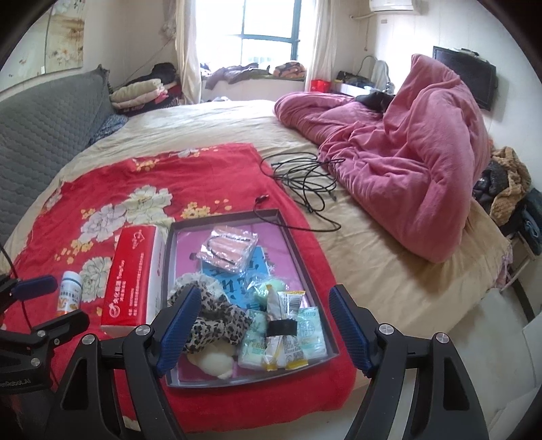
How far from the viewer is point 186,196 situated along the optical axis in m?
0.507

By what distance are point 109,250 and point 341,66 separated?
139.99 inches

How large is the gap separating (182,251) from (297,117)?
82.6 centimetres

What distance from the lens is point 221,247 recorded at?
0.362 metres

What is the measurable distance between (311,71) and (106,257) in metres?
3.151

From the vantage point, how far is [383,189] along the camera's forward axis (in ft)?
1.328

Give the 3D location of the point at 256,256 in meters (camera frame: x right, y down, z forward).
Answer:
(-0.019, 0.044, 0.376)

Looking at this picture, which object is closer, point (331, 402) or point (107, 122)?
point (331, 402)

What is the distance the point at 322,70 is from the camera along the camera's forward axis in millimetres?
2277

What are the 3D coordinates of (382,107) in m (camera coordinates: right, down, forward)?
(0.498, -0.534, 0.678)

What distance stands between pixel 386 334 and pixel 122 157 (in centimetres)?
100.6

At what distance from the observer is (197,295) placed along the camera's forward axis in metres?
0.114

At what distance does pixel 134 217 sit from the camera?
0.443 meters

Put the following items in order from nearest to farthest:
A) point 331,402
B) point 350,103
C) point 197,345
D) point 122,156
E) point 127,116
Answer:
1. point 197,345
2. point 331,402
3. point 122,156
4. point 350,103
5. point 127,116

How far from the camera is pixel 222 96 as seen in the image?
2.365m

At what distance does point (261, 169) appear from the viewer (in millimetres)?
634

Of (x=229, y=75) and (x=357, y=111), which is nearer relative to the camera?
(x=357, y=111)
